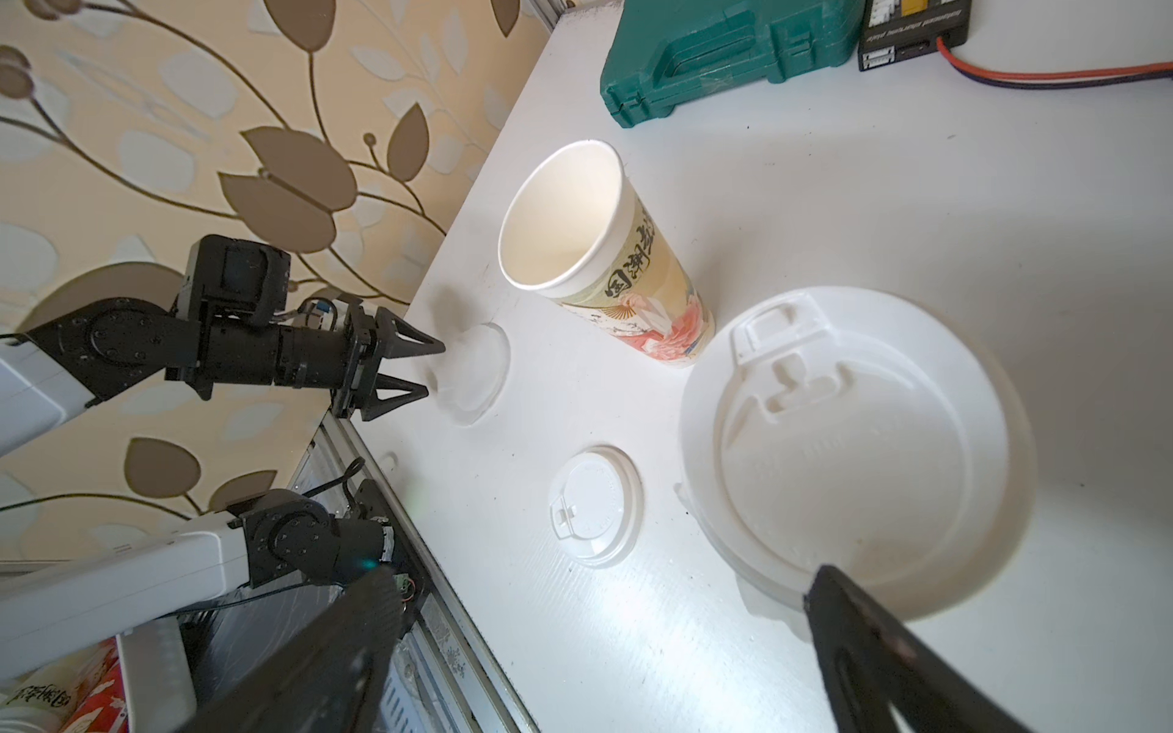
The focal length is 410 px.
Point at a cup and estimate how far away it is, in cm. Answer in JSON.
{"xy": [580, 225], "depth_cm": 24.7}
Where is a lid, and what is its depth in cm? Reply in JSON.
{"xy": [857, 462], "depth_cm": 10.8}
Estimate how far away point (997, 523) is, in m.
0.09
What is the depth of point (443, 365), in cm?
54.8
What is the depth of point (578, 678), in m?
0.31
